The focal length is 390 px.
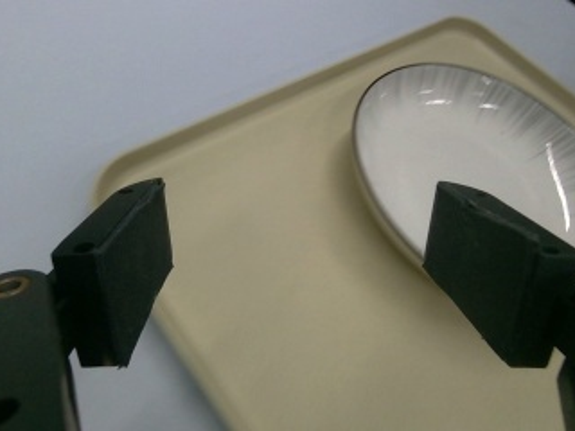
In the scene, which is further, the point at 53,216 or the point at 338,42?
the point at 338,42

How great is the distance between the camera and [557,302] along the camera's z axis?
0.077 meters

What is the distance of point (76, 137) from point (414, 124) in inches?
8.85

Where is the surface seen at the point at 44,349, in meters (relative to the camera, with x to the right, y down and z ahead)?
(-0.036, 0.020, 0.055)

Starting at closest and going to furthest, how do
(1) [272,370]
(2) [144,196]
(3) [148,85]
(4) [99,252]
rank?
(4) [99,252]
(2) [144,196]
(1) [272,370]
(3) [148,85]

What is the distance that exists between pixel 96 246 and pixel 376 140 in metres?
0.223

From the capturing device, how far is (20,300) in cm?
6.5

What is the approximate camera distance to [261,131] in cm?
25.2

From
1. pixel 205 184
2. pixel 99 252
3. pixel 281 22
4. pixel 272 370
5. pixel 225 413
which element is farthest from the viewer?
pixel 281 22

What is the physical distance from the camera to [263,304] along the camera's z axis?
0.195m

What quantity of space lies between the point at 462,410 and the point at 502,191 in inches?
6.18

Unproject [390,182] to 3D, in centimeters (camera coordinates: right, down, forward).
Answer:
(6.8, -2.2, 25.9)

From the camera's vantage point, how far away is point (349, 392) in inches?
7.21

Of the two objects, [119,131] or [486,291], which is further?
[119,131]

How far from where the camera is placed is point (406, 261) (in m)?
0.231

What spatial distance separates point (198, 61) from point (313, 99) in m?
0.087

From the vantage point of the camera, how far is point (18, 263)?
0.175 metres

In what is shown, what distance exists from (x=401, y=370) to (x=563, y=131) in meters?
0.212

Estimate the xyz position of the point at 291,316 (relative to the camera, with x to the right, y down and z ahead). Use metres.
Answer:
(0.002, 0.051, 0.195)

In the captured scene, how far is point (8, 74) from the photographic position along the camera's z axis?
230 mm

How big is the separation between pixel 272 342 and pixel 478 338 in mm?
116

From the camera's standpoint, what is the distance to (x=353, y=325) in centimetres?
20.1

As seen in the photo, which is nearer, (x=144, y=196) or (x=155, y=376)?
(x=144, y=196)
